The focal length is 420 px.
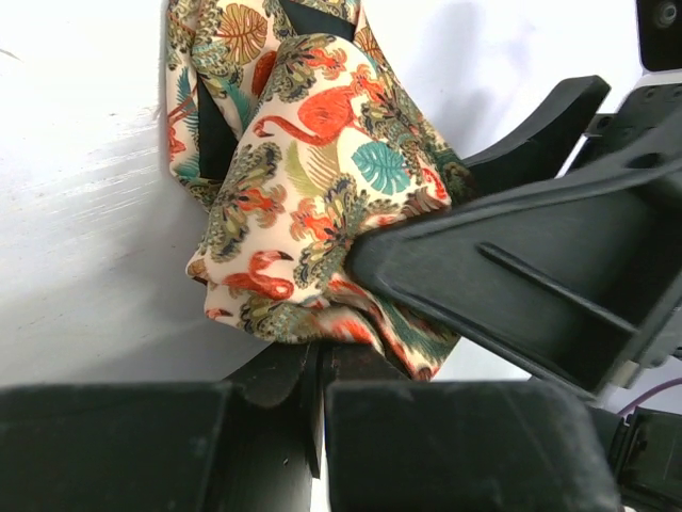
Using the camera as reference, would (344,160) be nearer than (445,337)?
Yes

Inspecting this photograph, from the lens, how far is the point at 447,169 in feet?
0.40

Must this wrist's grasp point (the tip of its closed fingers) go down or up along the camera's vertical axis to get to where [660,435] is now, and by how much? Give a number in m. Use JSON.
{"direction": "down", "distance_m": 0.127}

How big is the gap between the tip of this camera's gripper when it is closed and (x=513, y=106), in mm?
173

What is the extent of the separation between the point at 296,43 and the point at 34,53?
0.177 feet

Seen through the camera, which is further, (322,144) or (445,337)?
(445,337)

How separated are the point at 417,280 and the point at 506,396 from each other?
7.6 cm

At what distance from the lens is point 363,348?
9.7cm

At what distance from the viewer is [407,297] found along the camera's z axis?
107mm

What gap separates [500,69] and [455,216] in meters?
0.15

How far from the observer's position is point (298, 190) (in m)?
0.09

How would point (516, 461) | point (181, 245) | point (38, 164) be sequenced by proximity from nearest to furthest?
point (516, 461) → point (38, 164) → point (181, 245)

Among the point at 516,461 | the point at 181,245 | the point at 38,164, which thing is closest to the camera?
the point at 516,461

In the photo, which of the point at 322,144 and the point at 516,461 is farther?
the point at 322,144

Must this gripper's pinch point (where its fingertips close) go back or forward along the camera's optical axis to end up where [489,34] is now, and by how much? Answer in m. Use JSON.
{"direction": "forward", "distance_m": 0.054}

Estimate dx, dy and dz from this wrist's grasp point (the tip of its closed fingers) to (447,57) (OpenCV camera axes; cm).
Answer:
(5.1, -10.6, 3.2)

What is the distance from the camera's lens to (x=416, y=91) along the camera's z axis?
0.559 feet

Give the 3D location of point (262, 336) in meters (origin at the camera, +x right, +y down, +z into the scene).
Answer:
(-0.019, 0.017, 0.097)

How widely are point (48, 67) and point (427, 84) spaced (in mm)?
137

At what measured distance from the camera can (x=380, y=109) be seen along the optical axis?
0.334ft

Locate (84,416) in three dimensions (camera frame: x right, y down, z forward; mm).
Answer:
(-20, 12, 32)

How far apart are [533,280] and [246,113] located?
90mm

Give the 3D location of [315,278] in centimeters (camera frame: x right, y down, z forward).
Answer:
(-0.7, 0.4, 9.8)

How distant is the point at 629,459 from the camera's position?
346 millimetres

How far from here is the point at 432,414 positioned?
1.25 inches

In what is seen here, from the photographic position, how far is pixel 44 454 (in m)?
0.03

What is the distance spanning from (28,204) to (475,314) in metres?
0.11
